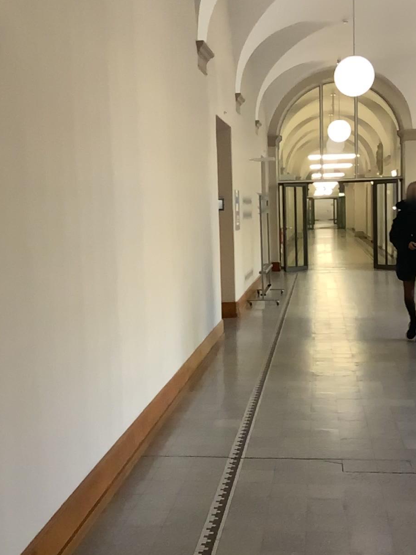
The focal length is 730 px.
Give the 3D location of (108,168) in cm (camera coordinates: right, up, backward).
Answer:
(-57, 63, -420)

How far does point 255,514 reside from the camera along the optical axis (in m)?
3.68

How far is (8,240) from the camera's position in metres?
2.84

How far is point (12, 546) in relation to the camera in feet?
9.29

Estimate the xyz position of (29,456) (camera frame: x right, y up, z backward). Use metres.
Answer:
(-0.72, -0.73, -3.01)

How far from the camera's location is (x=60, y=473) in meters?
3.40

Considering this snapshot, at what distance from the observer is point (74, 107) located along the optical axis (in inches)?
141

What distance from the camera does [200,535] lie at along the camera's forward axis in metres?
3.48

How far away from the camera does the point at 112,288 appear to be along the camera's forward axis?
4.27 metres

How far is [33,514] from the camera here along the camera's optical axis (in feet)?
10.0

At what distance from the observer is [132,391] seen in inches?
190

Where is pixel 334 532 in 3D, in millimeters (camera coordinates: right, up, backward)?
(597, -1197, -3446)
